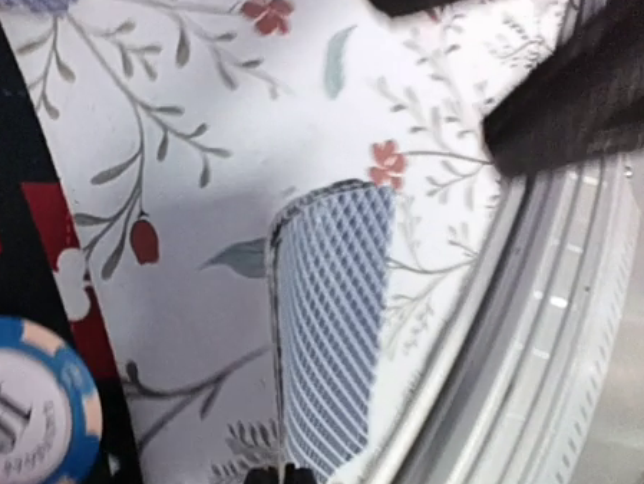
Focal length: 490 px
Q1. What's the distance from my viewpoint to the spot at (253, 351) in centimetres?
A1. 12.6 cm

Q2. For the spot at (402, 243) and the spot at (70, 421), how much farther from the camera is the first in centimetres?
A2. 8.3 cm

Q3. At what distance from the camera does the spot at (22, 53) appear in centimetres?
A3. 9.1 cm

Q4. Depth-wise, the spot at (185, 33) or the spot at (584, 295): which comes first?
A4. the spot at (185, 33)

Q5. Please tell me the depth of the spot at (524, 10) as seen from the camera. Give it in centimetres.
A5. 24.6 cm

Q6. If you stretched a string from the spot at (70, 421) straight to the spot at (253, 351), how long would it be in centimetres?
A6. 5.4 cm

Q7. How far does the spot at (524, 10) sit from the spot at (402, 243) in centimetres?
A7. 18.1 cm

